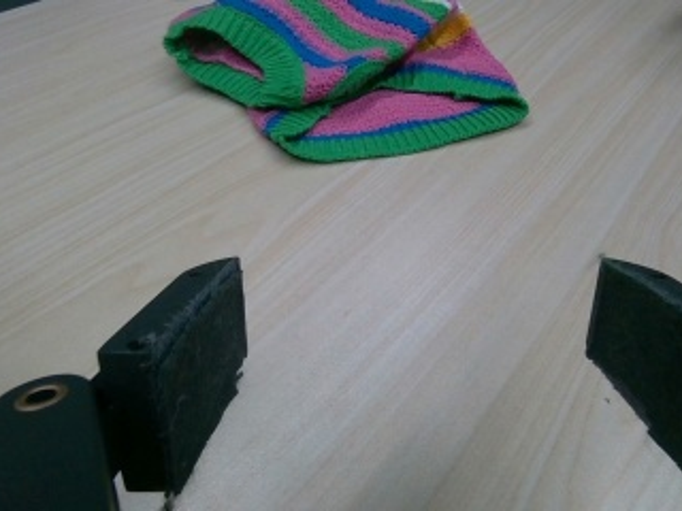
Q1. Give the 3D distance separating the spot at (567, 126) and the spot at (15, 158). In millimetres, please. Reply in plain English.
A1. Taking depth into account, the spot at (567, 126) and the spot at (15, 158) are 318 millimetres apart.

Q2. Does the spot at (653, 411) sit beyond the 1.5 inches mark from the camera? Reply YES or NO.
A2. YES.

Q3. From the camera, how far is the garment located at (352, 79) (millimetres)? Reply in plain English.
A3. The garment located at (352, 79) appears at a camera distance of 270 millimetres.

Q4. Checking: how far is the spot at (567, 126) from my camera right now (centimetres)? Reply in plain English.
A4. The depth of the spot at (567, 126) is 26.3 centimetres.

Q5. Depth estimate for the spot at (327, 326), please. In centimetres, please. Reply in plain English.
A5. In camera coordinates, the spot at (327, 326) has a depth of 18.5 centimetres.

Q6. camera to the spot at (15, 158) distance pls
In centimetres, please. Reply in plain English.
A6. The estimated depth of the spot at (15, 158) from the camera is 27.4 centimetres.

